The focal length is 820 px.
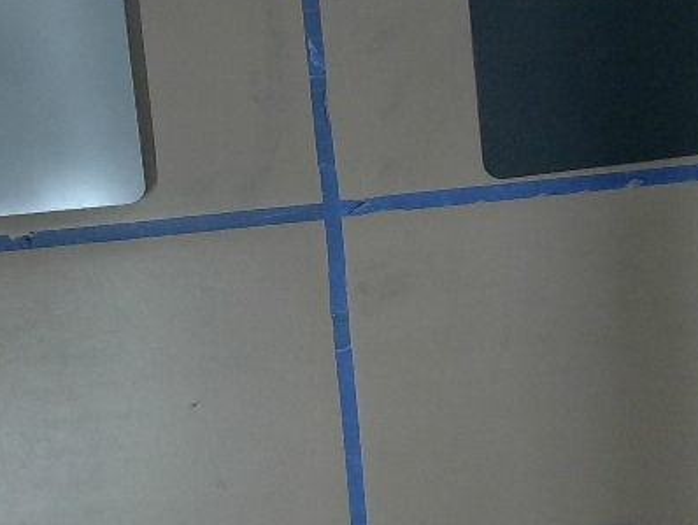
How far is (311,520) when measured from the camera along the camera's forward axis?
0.508 metres

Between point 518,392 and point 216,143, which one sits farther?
point 518,392

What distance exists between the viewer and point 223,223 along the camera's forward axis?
0.475 metres

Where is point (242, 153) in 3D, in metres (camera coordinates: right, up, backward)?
(-0.062, 0.063, -0.470)

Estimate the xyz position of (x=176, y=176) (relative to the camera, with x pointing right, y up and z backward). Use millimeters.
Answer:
(-101, 50, -469)

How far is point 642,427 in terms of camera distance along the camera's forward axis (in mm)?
516

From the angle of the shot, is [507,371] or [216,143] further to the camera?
[507,371]

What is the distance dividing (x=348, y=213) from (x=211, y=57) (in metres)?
0.119

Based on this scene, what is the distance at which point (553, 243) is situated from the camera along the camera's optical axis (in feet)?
1.618

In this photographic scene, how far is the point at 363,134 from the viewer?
0.474m

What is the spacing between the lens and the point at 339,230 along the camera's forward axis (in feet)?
1.581

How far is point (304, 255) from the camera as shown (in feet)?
1.583

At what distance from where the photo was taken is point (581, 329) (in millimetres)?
503

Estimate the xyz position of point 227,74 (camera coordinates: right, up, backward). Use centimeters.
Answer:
(-7.0, 10.8, -46.3)

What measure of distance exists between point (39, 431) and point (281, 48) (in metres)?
0.272

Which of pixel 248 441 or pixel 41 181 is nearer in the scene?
pixel 41 181

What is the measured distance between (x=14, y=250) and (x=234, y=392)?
6.13 inches

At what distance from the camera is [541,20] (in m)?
0.471

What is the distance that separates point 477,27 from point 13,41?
26.2 cm

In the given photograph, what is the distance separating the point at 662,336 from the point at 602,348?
36 mm

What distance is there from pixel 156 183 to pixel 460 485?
0.857 feet
